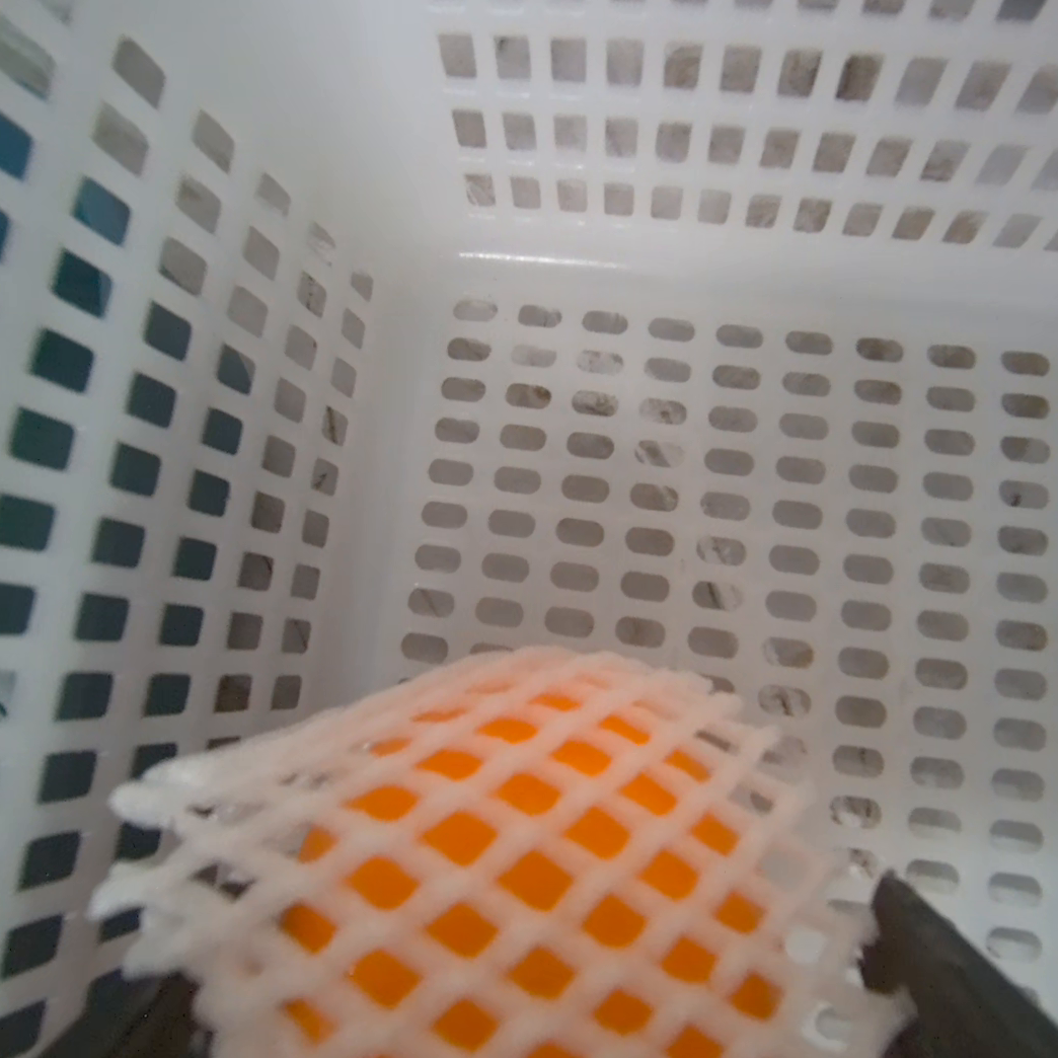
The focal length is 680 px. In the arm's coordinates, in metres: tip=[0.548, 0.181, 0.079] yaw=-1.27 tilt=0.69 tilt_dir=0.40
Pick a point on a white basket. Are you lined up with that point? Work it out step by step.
White basket: at (1026, 440)
Spot straight below the gripper: (566, 920)
Offset right in the image ≈ 0.098 m
Offset up in the image ≈ 0.080 m
Image right, in the arm's axes = (cos(yaw), sin(yaw)) = (cos(-1.27), sin(-1.27)) = (0.296, -0.955)
Image up, in the arm's axes = (-sin(yaw), cos(yaw)) = (0.955, 0.296)
Move = offset right × image right + offset up × image up = 0.098 × (0.296, -0.955) + 0.080 × (0.955, 0.296) = (0.105, -0.070) m
Goal = tip + move = (0.548, 0.181) + (0.105, -0.070) = (0.653, 0.111) m
Distance to move = √(0.105² + (-0.070)²) = 0.126 m
Lined up (within 0.02 m)? 0.126 ≥ 0.02, so no
